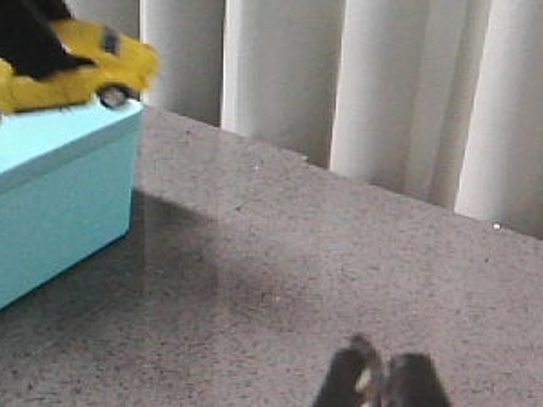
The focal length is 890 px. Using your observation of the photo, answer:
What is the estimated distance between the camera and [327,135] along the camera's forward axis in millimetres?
818

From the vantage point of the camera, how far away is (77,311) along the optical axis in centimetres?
60.2

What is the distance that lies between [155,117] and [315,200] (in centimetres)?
21.1

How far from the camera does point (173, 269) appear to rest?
25.51 inches

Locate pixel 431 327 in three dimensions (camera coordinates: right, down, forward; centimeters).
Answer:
(10.8, 8.5, 59.7)

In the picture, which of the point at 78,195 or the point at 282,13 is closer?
the point at 78,195

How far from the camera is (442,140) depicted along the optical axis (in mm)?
753

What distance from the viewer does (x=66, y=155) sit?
58.6 centimetres

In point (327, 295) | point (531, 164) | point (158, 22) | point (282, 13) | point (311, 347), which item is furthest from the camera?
point (158, 22)

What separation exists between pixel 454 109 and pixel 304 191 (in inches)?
5.72

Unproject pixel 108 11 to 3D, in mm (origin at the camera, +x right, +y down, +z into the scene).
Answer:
(-156, -186, 883)

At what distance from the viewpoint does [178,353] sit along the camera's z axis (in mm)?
569

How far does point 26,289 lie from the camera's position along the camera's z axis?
23.93 inches

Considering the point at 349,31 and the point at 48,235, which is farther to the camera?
the point at 349,31

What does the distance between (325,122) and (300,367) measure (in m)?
0.31

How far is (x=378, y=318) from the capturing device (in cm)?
60.6

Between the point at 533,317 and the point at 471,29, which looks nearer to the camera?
the point at 533,317

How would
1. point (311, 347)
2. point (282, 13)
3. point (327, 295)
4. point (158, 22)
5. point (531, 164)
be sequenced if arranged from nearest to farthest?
point (311, 347) → point (327, 295) → point (531, 164) → point (282, 13) → point (158, 22)

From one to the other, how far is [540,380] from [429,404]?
0.49 metres

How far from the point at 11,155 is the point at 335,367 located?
0.65 meters

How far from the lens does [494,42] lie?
65.5 cm

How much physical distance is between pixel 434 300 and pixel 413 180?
0.590 feet

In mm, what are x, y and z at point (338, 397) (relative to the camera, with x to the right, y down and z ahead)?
(7, 21, 98)
